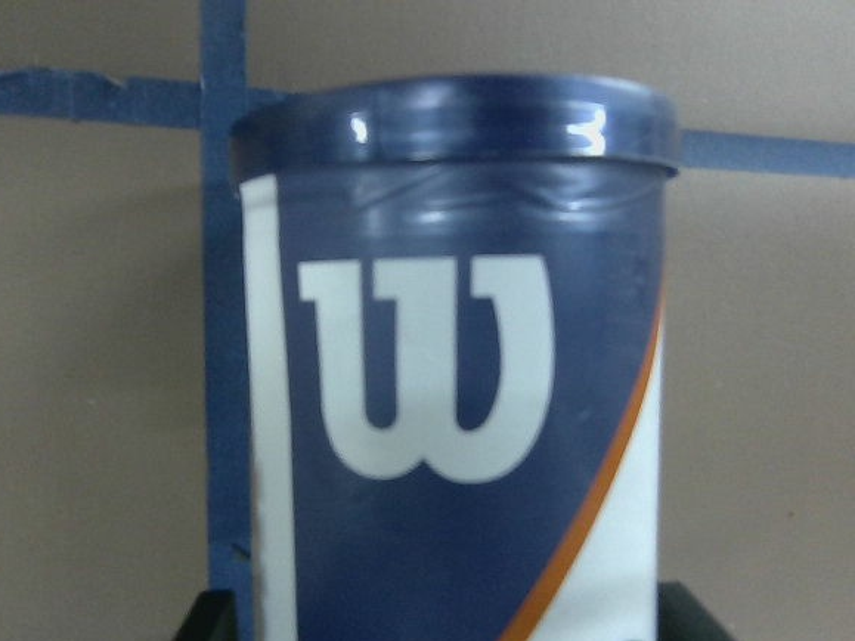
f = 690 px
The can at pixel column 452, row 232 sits 4 inches from the gripper's fingertips.
